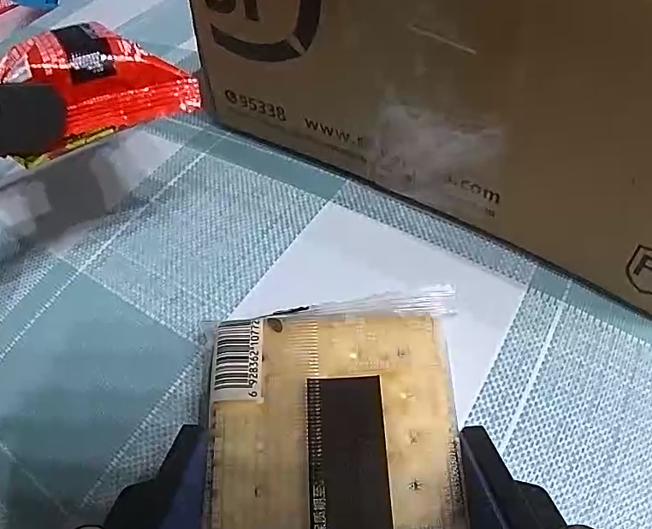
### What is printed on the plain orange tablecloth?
The cloth isn't orange; it's blue-green and white checked

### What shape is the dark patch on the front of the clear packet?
A rectangle

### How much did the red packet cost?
The photo can't show its price

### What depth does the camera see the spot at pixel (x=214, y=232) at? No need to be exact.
0.20 metres

